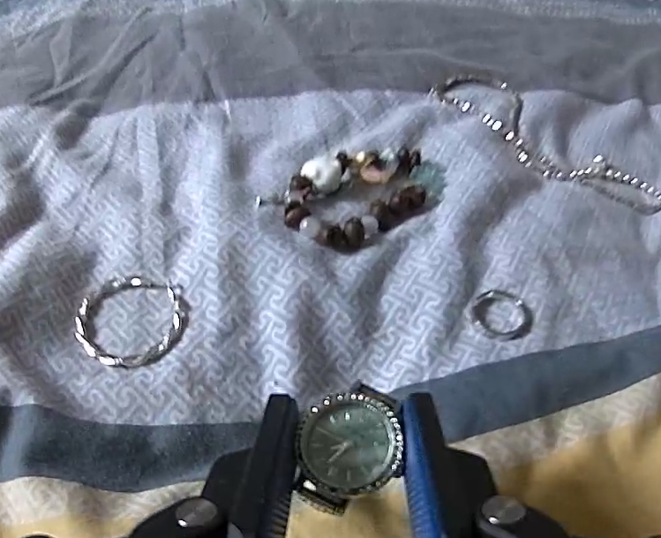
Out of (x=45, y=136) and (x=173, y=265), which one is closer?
(x=173, y=265)

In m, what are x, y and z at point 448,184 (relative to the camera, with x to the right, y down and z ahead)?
(0.053, -0.038, 0.240)

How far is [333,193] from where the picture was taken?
228 millimetres

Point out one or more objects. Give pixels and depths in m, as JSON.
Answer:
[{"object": "watch", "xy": [350, 443], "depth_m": 0.112}, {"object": "bedspread", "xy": [93, 43], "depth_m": 0.330}]

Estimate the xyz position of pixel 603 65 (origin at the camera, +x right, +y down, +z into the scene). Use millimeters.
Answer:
(213, -160, 367)

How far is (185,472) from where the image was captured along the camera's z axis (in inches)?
5.78

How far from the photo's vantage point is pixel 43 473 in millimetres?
133

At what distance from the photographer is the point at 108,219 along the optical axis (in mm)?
211

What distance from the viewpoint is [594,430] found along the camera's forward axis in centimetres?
16.1

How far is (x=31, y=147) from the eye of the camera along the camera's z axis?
0.236 metres

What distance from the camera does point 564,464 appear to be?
15.4 centimetres

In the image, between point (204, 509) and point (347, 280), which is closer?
point (204, 509)

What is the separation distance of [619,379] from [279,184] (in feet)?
0.522

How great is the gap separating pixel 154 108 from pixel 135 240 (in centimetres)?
10.2

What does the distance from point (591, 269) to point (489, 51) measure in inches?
8.33

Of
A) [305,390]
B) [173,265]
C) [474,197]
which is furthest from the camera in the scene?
[474,197]

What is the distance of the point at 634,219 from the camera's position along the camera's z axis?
0.240 m

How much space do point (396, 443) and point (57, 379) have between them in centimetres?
11.5
